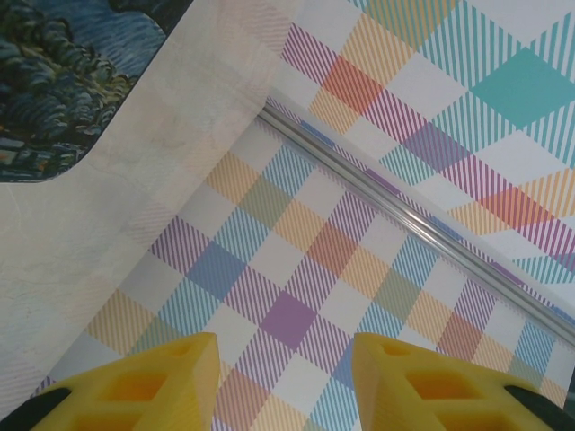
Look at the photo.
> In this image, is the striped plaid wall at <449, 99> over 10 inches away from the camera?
Yes.
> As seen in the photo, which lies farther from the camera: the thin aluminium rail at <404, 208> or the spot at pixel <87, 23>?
thin aluminium rail at <404, 208>
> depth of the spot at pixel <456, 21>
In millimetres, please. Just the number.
404
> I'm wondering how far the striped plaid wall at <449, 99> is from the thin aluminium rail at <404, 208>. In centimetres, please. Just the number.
33.2
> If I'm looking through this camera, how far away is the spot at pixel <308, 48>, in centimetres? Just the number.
56.7
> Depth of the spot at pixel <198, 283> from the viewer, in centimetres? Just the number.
68.7
